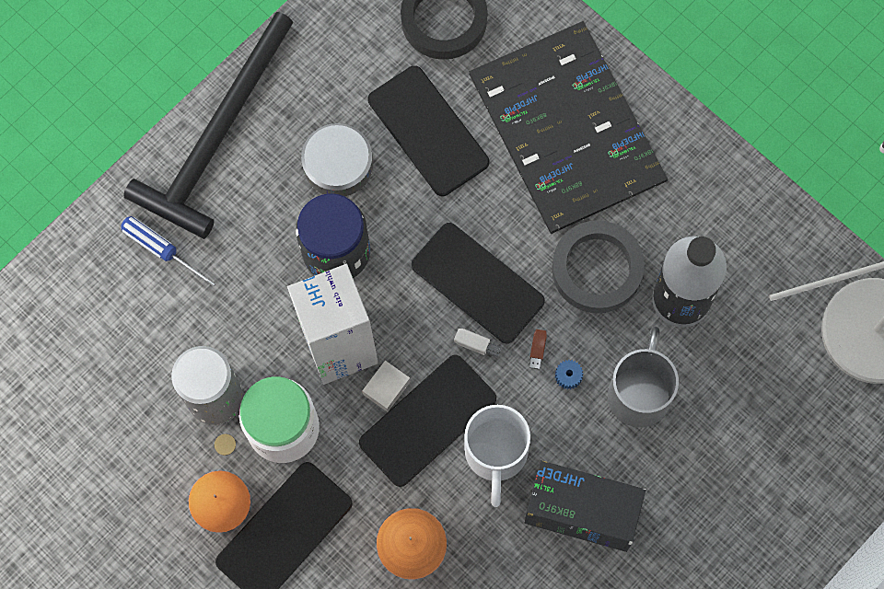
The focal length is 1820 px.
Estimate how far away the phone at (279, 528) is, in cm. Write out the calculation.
True span ≈ 7.8 cm
Edge pixels: (259, 509), (308, 555)
Span in pixels = sqrt((308 - 259)^2 + (555 - 509)^2) = 67 px
Distance = focal length * true span / span in pixels = 1820 * 7.8 / 67 = 211.9 cm
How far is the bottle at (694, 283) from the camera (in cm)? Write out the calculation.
True span ≈ 6.7 cm
Edge pixels: (661, 268), (716, 294)
Span in pixels = sqrt((716 - 661)^2 + (294 - 268)^2) = 61 px
Distance = focal length * true span / span in pixels = 1820 * 6.7 / 61 = 199.9 cm
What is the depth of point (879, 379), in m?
2.11
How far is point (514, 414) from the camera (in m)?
2.05
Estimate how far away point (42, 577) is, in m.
2.07
